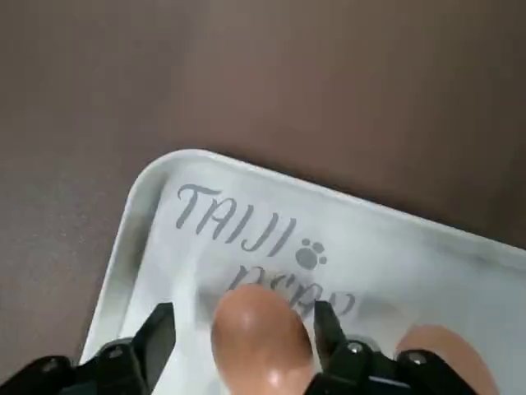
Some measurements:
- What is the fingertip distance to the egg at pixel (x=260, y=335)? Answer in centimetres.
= 2.7
